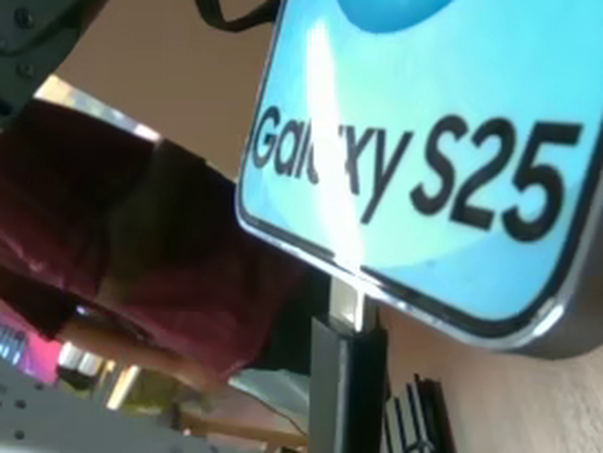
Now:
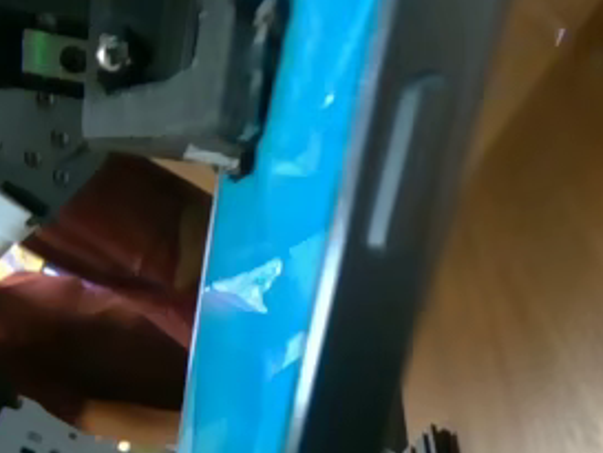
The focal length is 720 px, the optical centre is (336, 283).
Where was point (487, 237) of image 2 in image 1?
hidden
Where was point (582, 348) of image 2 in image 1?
hidden
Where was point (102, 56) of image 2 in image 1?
moved
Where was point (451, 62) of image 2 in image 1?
moved
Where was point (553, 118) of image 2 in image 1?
hidden
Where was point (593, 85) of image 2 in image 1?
hidden
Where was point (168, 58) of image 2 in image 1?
moved
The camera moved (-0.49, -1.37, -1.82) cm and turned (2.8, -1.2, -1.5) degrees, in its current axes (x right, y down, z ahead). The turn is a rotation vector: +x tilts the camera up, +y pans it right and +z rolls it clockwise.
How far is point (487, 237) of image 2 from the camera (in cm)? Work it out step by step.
In image 1: hidden, so can't triangulate
Depth by eye ≈ 79.4 cm
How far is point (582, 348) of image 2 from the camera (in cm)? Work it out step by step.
In image 1: hidden, so can't triangulate
Depth by eye ≈ 56.2 cm
